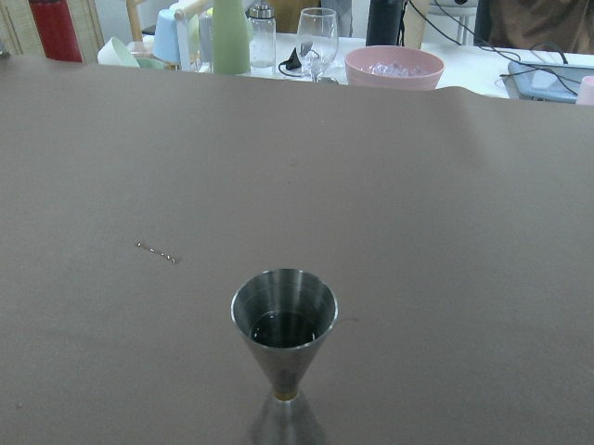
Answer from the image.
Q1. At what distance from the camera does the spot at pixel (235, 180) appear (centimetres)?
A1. 49.0 centimetres.

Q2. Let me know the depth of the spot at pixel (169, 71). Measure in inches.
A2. 30.2 inches.

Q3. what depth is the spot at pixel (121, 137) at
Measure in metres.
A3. 0.567 metres.

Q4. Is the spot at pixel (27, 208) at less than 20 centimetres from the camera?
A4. Nope.

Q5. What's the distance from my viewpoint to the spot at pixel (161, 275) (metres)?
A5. 0.367 metres.

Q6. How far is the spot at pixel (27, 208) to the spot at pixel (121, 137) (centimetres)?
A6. 16.7 centimetres.

